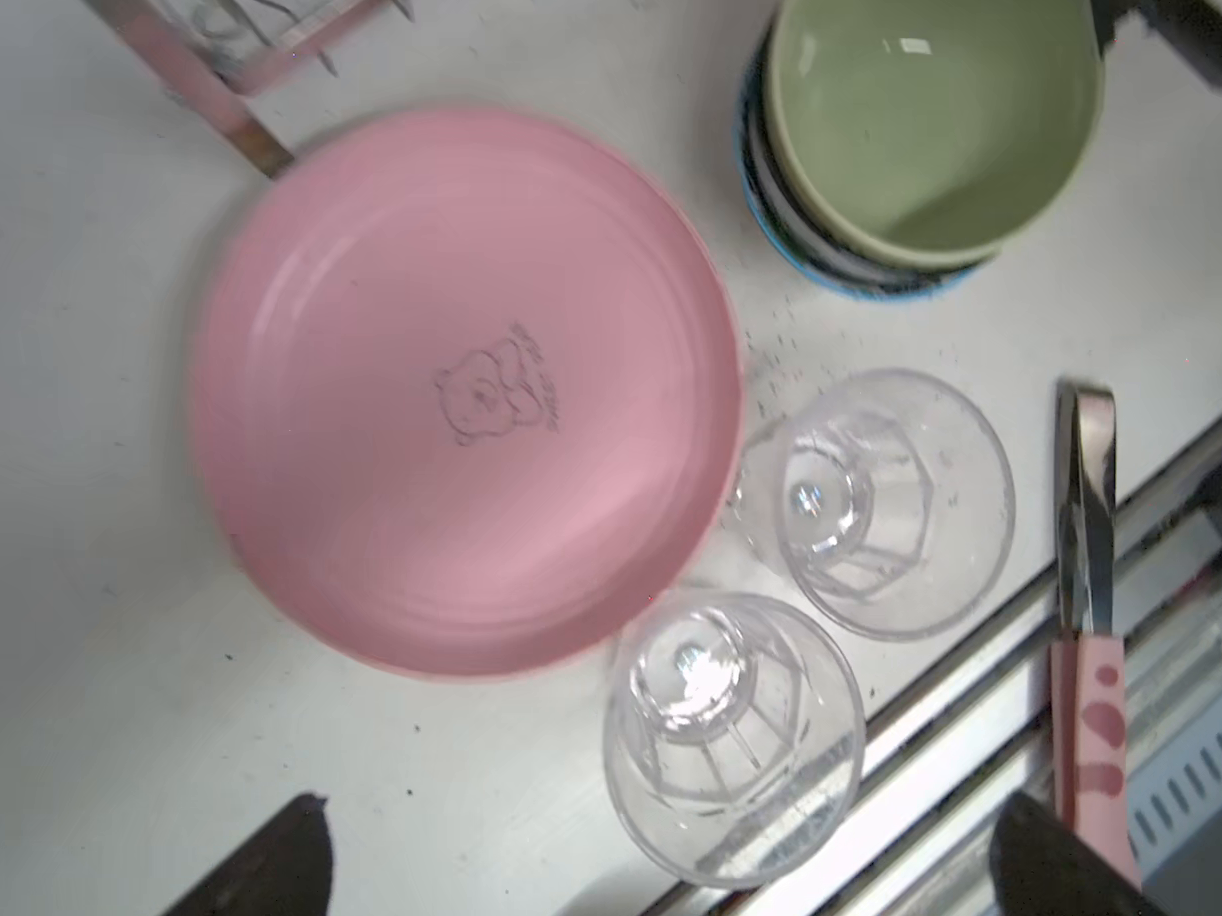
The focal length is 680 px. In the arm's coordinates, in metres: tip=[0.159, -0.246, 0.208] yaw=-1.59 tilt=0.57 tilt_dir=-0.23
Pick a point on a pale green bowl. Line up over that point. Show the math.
Pale green bowl: at (932, 72)
Where the gripper would land: (592, 623)
Error right in the picture ≈ 0.131 m
Error up in the picture ≈ 0.200 m
Picture right, in the arm's axes = (cos(yaw), sin(yaw)) = (cos(-1.59), sin(-1.59)) = (-0.019, -1.000)
Picture up, in the arm's axes = (-sin(yaw), cos(yaw)) = (1.000, -0.019)
Move = error right × picture right + error up × picture up = 0.131 × (-0.019, -1.000) + 0.200 × (1.000, -0.019) = (0.198, -0.135) m
Goal = tip + move = (0.159, -0.246) + (0.198, -0.135) = (0.357, -0.381) m
Distance to move = √(0.198² + (-0.135)²) = 0.240 m
Already lined up (within 0.02 m)? 0.240 ≥ 0.02, so no
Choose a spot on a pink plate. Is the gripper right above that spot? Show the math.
Pink plate: at (464, 385)
Where the gripper would land: (592, 623)
Error right in the picture ≈ -0.051 m
Error up in the picture ≈ 0.087 m
Picture right, in the arm's axes = (cos(yaw), sin(yaw)) = (cos(-1.59), sin(-1.59)) = (-0.019, -1.000)
Picture up, in the arm's axes = (-sin(yaw), cos(yaw)) = (1.000, -0.019)
Move = error right × picture right + error up × picture up = -0.051 × (-0.019, -1.000) + 0.087 × (1.000, -0.019) = (0.088, 0.049) m
Goal = tip + move = (0.159, -0.246) + (0.088, 0.049) = (0.247, -0.197) m
Distance to move = √(0.088² + 0.049²) = 0.101 m
Lined up (within 0.02 m)? 0.101 ≥ 0.02, so no
